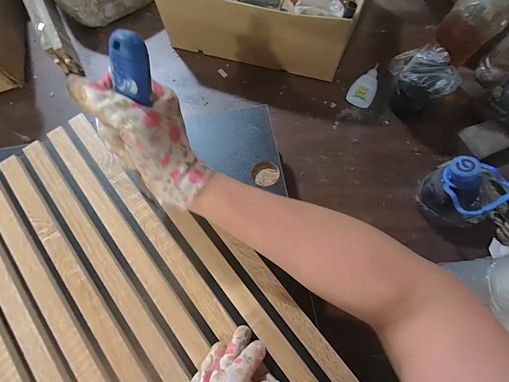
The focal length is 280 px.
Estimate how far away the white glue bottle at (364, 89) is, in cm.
47.7
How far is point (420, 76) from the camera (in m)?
0.396
